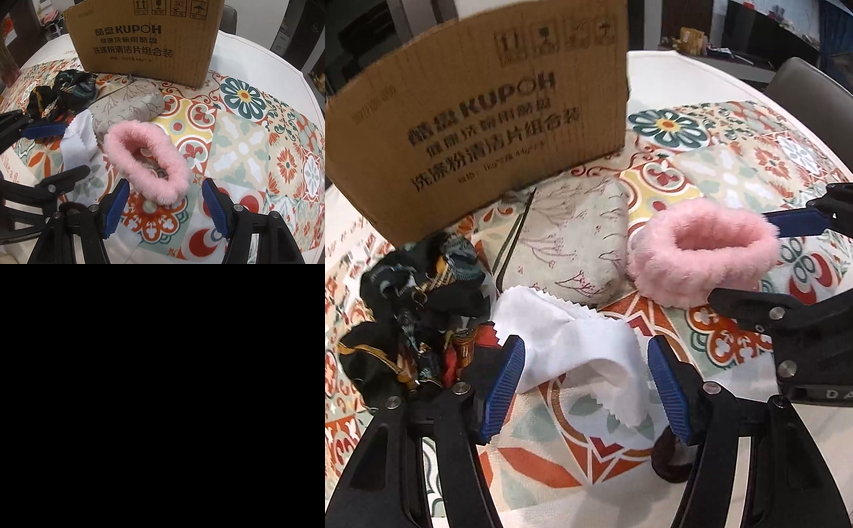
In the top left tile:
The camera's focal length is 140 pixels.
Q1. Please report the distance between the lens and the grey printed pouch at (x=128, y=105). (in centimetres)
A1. 15.8 centimetres

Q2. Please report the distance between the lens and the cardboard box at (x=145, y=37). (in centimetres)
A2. 14.6 centimetres

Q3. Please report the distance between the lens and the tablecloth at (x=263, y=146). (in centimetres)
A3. 15.5 centimetres

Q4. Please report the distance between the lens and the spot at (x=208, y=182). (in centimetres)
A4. 10.4 centimetres

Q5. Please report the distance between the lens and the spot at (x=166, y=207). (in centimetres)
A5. 12.6 centimetres

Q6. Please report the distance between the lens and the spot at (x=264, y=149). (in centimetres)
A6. 15.3 centimetres

